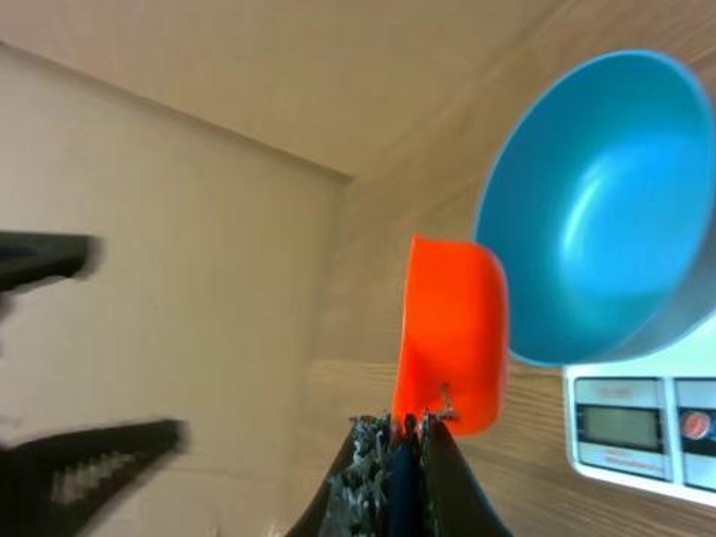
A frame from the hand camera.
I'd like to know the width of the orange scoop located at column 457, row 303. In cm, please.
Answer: 2.7 centimetres
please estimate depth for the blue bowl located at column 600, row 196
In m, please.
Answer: 0.318 metres
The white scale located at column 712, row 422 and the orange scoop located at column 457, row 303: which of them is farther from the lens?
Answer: The white scale
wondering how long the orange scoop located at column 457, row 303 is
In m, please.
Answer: 0.042 metres
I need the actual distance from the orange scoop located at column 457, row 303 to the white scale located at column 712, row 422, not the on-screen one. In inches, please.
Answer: 7.7 inches
